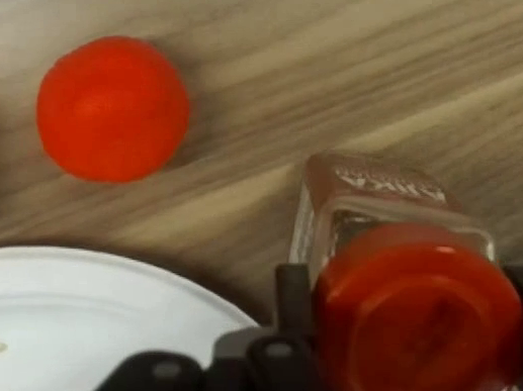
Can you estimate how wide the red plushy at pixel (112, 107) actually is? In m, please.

0.045 m wide.

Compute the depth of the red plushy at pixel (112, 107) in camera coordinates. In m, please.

Estimated at 0.199 m.

